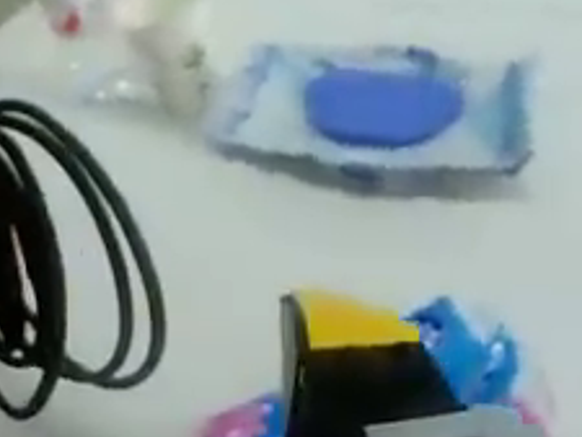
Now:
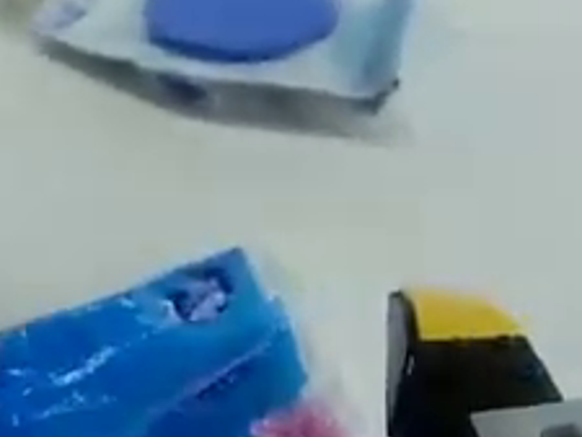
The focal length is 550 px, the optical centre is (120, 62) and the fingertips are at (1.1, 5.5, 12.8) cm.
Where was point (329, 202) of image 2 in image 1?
[494, 256]
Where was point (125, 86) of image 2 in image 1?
[300, 176]
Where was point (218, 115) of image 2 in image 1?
[386, 195]
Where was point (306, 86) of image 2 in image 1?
[464, 165]
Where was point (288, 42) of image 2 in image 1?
[435, 126]
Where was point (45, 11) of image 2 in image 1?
[215, 116]
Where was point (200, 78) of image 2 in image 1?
[379, 167]
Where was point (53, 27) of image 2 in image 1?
[225, 130]
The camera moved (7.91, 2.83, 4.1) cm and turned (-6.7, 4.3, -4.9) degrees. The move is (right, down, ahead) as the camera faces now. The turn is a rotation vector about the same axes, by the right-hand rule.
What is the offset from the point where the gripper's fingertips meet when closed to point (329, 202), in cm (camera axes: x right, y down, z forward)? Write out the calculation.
Same point in image 1: (494, 256)
Lens distortion: too large to triangulate
Depth by eye ≈ 19.2 cm
Right of the camera ≈ 7.9 cm
Down from the camera ≈ 5.3 cm
Offset = (right, down, depth) − fingertips = (7.9, 5.3, 19.2) − (1.1, 5.5, 12.8) = (6.8, -0.2, 6.4) cm
Between the fingers? no
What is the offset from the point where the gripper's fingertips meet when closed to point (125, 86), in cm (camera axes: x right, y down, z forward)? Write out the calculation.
Same point in image 1: (300, 176)
Lens distortion: too large to triangulate
Depth by eye ≈ 27.9 cm
Right of the camera = (x − centre x) × depth ÷ focal length = (125 − 120) × 27.9 ÷ 550 = 0.3 cm
Down from the camera = (y − centre y) × depth ÷ focal length = (86 − 62) × 27.9 ÷ 550 = 1.2 cm
Offset = (right, down, depth) − fingertips = (0.3, 1.2, 27.9) − (1.1, 5.5, 12.8) = (-0.8, -4.3, 15.1) cm
Between the fingers? no
